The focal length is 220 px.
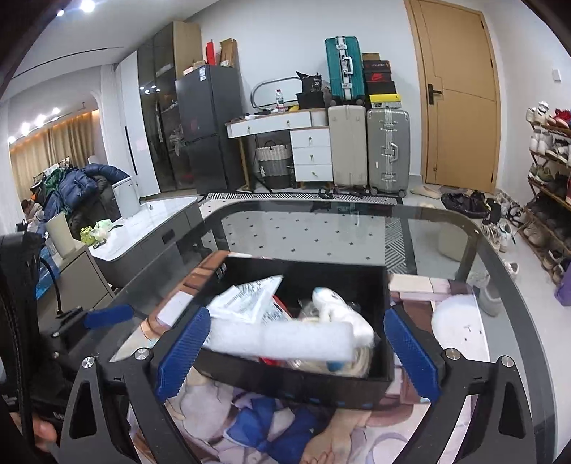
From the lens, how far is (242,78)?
202.5cm

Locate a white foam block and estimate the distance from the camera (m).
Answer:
(283, 342), 0.113 m

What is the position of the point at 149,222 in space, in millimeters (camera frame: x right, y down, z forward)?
(-654, -56, 926)

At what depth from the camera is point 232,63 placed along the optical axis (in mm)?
1925

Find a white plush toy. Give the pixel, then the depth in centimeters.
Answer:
[341, 315], 15.0 centimeters

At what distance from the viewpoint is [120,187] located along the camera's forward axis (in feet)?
3.363

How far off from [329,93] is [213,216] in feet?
5.351

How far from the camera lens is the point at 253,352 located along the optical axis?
0.397 feet

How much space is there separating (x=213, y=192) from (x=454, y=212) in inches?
91.75

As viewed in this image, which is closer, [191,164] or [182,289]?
[182,289]

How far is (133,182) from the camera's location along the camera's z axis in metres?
1.110

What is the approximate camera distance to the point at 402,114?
52.49 inches

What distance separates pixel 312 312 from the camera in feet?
0.711

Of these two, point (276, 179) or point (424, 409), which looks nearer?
point (424, 409)

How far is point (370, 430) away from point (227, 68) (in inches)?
106.35

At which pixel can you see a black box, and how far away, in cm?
[287,385], 13.2 cm

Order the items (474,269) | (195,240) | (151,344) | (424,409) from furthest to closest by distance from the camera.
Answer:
(195,240), (474,269), (151,344), (424,409)

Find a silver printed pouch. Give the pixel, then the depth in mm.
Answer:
(247,299), 207 mm

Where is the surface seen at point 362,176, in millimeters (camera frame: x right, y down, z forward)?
(638, -477, 1750)

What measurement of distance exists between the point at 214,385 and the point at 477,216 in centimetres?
113.5

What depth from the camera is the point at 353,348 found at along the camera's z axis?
0.340 feet
